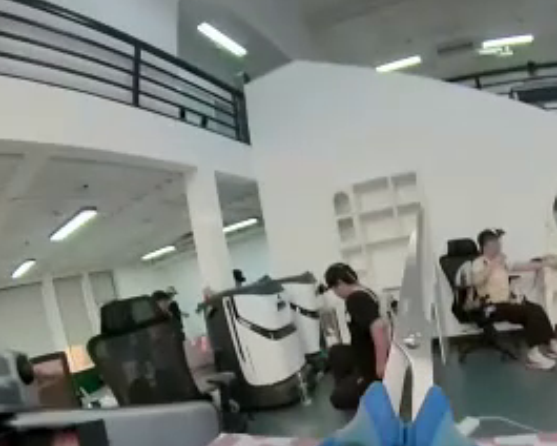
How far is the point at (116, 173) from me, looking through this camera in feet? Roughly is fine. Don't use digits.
twelve feet
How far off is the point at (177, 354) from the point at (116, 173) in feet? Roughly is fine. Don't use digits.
nine feet
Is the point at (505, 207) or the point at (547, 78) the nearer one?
the point at (505, 207)
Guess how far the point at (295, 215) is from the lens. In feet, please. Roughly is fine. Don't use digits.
twelve feet
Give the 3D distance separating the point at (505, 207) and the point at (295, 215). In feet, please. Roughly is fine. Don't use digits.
seven feet
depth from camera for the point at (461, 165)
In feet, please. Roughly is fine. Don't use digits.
nine feet
